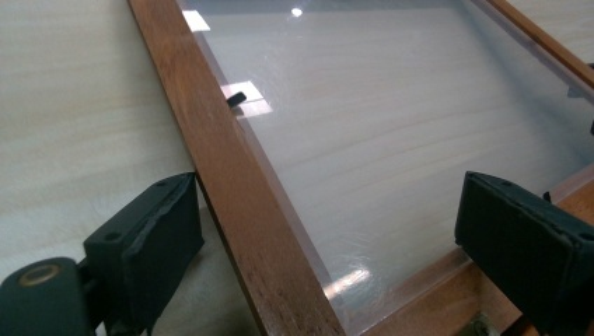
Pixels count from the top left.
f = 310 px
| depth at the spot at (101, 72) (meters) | 0.13 |
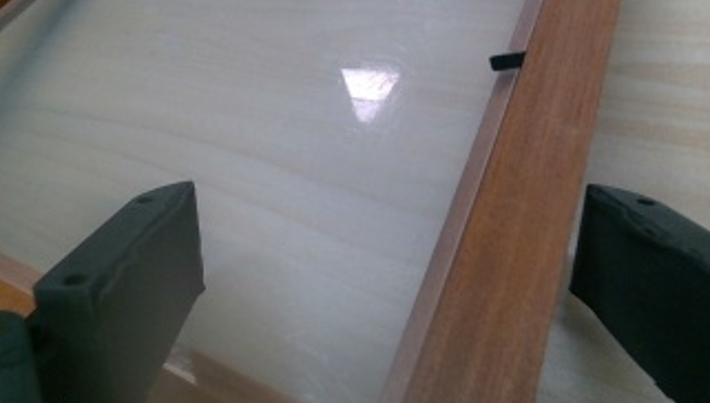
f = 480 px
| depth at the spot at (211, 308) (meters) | 0.14 |
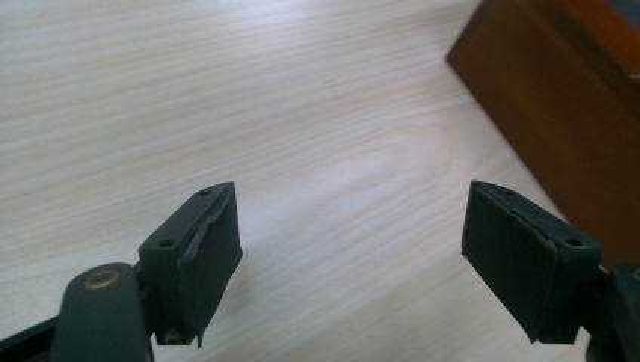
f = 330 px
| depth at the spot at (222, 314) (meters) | 0.12 |
